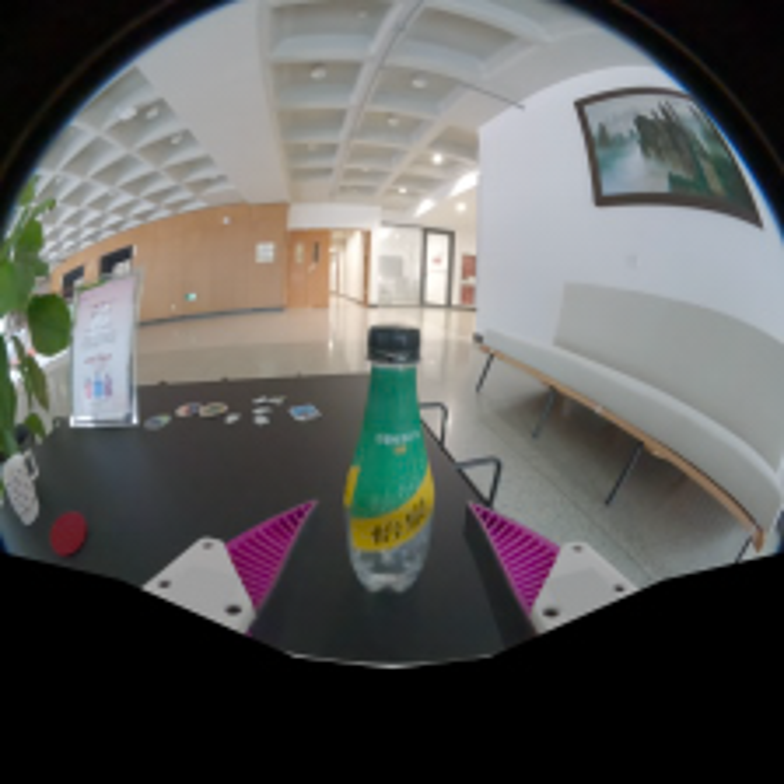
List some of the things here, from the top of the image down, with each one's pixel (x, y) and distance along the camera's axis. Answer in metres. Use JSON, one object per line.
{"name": "wooden door", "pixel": [309, 250], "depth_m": 6.904}
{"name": "small sticker", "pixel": [159, 421], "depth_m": 0.473}
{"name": "green plastic bottle", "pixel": [390, 488], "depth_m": 0.178}

